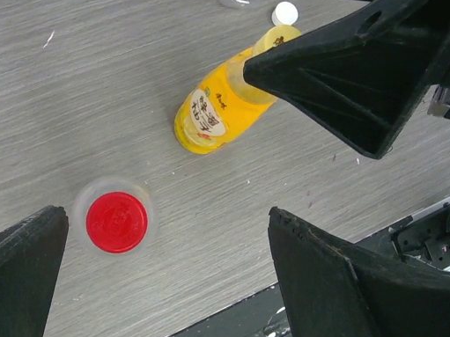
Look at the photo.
1. Would carrying the yellow bottle to the red cap near x=116, y=216 move it farther from the camera or closer to the camera?
Closer.
2. left or right: which way does the white cap near x=284, y=14 go to reach the red cap near x=116, y=216?
Left.
3. With the gripper camera view in mind, would the red cap near x=116, y=216 be narrower than 0.48 inches? Return a boolean.
False
4. Which direction, right or left, would a robot push the yellow bottle to get it to the red cap near x=116, y=216?
Left.
5. relative to the red cap near x=116, y=216, is the yellow bottle down or up in the photo
Up.
6. Thinking about the white cap near x=284, y=14, would the yellow bottle need to go farther away from the camera or closer to the camera to end up in the same spot?
Farther.
